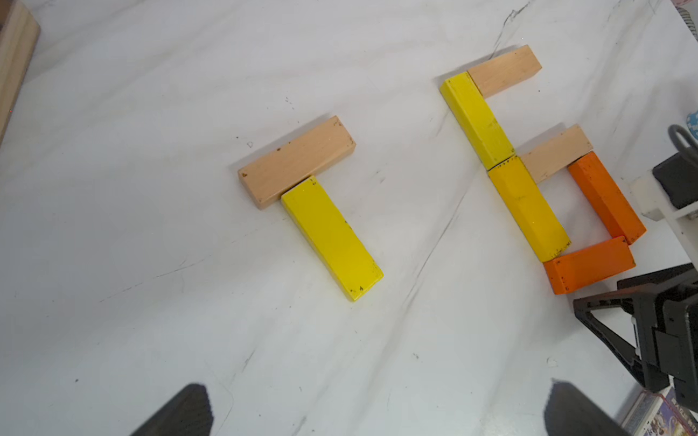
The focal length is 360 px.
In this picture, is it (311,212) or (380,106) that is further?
(380,106)

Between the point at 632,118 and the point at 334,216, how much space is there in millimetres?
370

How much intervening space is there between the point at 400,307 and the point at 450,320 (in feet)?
0.138

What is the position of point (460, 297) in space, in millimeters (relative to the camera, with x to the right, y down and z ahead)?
(92, 60, 292)

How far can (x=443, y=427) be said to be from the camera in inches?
10.38

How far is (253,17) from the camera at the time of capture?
0.320 metres

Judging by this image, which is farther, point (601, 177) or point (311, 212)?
point (601, 177)

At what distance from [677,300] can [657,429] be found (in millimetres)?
127

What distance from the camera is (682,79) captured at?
1.387 ft

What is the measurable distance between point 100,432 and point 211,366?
0.208 ft

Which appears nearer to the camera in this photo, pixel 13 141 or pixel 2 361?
pixel 2 361

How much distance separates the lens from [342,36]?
1.097ft

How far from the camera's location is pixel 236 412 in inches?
9.59

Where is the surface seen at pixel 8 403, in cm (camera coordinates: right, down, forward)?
(-18.8, 9.7, 22.5)

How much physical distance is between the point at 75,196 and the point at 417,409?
27.2 centimetres

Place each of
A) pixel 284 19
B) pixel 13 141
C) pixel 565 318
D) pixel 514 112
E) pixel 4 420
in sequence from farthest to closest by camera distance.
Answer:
pixel 514 112 → pixel 284 19 → pixel 565 318 → pixel 13 141 → pixel 4 420

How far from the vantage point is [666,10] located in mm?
453

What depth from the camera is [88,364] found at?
0.236 m

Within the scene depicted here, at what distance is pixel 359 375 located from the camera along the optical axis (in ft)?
0.861

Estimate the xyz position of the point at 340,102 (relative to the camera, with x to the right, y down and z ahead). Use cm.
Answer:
(-0.6, -9.6, 31.6)

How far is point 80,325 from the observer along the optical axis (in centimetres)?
24.1

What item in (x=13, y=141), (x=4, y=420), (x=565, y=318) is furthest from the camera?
(x=565, y=318)

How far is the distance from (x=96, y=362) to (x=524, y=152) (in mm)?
370
